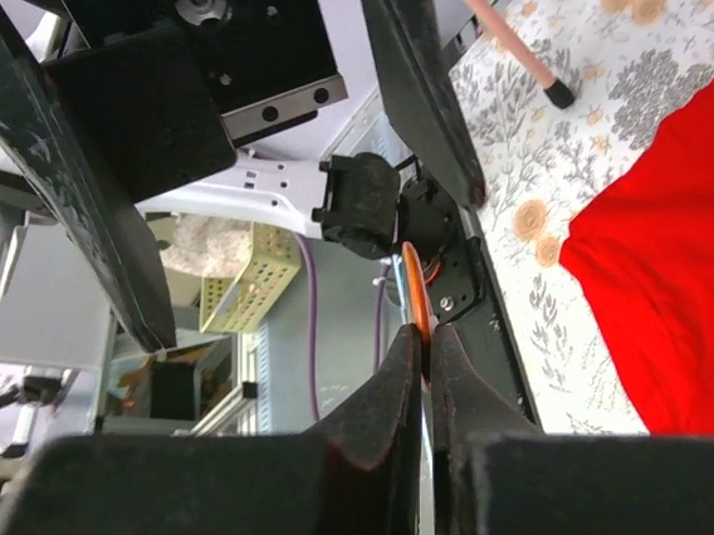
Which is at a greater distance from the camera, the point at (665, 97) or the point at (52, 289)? It's the point at (52, 289).
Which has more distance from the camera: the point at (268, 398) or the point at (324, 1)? The point at (268, 398), it's more distant.
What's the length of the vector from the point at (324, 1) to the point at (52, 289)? Around 193.4cm.
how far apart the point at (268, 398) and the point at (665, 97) My estimate is 68.9cm.
